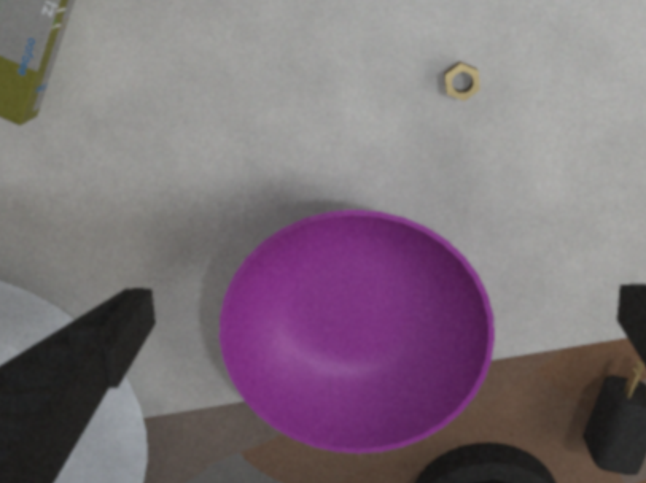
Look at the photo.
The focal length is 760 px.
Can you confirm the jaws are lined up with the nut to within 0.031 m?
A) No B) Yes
A)

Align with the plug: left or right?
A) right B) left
A)

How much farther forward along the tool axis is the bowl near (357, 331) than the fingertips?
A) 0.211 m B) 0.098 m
A)

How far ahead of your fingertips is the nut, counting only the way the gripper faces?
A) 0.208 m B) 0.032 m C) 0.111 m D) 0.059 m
A)

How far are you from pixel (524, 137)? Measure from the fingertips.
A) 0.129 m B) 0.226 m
B)

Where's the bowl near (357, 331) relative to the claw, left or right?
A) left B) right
A)

